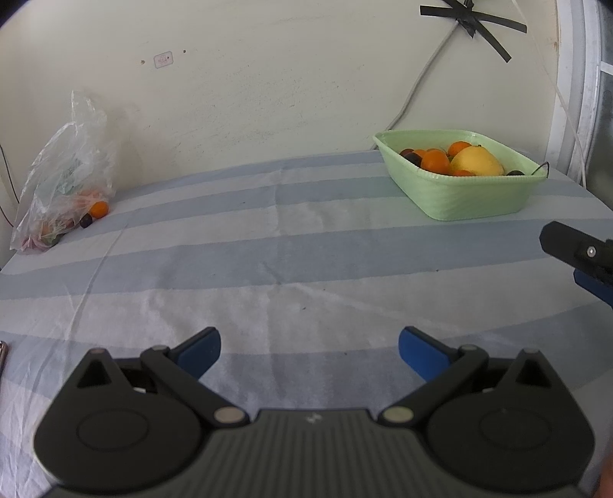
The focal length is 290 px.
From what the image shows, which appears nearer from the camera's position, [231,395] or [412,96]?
[231,395]

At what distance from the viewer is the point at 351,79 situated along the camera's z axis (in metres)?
0.379

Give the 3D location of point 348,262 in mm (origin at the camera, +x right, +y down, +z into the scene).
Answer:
(27, -1, 225)

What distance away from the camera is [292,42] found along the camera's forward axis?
0.334m

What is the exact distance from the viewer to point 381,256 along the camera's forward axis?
22.6 centimetres

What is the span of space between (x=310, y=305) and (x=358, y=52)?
1.290 ft

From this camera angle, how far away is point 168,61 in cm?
32.7

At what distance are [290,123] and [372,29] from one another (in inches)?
8.30

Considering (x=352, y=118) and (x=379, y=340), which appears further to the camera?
(x=352, y=118)

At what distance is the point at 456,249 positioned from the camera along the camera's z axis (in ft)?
0.733

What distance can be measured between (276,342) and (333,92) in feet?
1.285

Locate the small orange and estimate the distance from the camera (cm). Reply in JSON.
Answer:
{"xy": [99, 208], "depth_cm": 37.0}

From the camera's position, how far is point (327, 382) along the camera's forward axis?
151 mm

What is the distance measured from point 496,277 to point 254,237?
0.217 metres

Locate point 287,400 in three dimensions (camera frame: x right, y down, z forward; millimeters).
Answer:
(-14, 77, 145)

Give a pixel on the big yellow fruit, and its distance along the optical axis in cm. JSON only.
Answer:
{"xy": [477, 163], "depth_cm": 23.8}

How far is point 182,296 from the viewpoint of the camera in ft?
0.704

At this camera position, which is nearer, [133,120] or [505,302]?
[505,302]

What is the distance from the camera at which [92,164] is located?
14.16 inches
